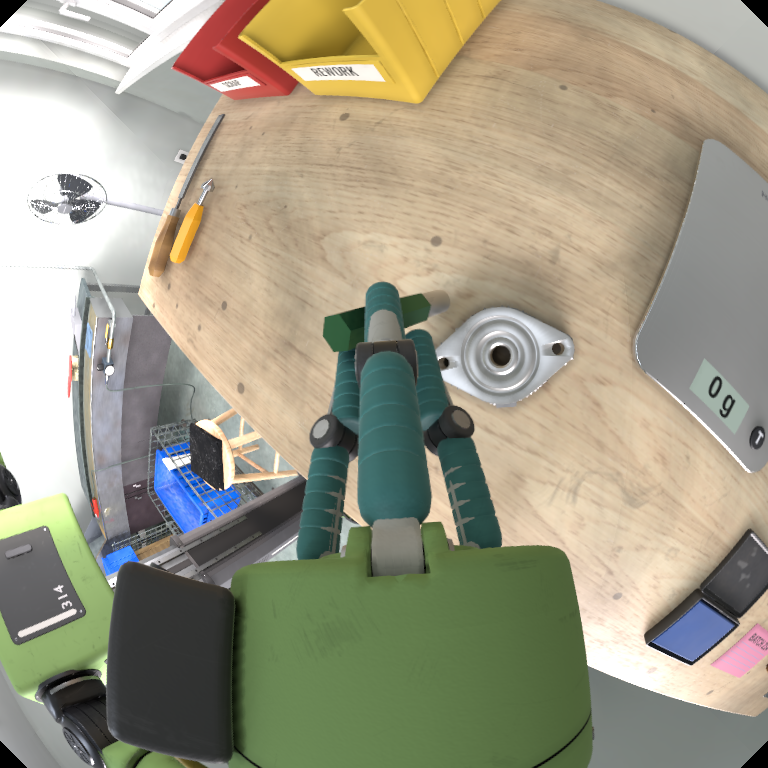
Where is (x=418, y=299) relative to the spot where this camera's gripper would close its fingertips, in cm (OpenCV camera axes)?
(1.7, -2.6, 2.3)

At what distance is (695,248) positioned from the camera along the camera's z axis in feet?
0.405

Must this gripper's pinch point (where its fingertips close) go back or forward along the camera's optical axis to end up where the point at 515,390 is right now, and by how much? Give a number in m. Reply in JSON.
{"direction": "forward", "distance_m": 0.061}

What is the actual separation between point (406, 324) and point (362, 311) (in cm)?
3.0

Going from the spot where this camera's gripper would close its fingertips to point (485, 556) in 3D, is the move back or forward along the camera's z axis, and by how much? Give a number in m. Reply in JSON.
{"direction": "back", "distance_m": 0.092}

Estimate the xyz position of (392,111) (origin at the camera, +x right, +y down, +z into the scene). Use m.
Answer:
(0.008, -0.253, 0.217)

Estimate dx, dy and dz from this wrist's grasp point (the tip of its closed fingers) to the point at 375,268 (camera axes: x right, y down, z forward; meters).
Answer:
(-0.008, -0.076, 0.111)

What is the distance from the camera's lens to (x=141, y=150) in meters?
1.086

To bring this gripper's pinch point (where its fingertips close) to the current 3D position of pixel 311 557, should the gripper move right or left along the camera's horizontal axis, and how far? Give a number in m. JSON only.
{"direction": "left", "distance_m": 0.023}

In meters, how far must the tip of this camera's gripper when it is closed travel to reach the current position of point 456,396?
0.111

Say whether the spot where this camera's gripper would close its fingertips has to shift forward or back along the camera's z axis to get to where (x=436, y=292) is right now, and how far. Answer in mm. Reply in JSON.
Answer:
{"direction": "forward", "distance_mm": 40}

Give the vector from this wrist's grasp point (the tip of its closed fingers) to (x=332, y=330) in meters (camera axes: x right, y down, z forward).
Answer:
(-0.021, -0.004, -0.009)

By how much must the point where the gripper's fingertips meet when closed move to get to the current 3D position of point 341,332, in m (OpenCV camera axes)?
(-0.017, -0.003, -0.012)

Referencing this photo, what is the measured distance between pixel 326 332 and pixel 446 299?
82 millimetres

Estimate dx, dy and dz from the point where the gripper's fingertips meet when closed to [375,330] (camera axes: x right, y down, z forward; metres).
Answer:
(-0.003, 0.001, -0.036)

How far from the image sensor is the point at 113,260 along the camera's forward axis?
1369 mm

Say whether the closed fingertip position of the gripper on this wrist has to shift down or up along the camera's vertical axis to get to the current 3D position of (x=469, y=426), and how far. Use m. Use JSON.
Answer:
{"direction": "down", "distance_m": 0.032}

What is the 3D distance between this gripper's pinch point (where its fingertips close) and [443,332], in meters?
0.105

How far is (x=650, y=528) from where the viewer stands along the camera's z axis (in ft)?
0.548
